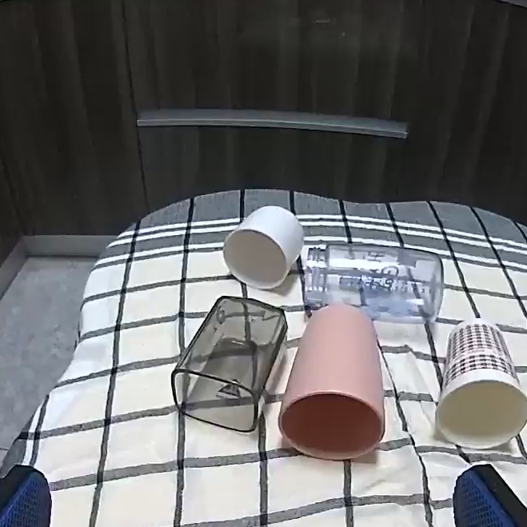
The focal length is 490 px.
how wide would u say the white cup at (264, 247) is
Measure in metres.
~0.064 m
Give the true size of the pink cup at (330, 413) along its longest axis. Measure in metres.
~0.118 m
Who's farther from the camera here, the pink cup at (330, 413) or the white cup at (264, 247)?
the white cup
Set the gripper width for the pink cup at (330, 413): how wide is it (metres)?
~0.065 m
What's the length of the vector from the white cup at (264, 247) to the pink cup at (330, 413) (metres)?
~0.175 m
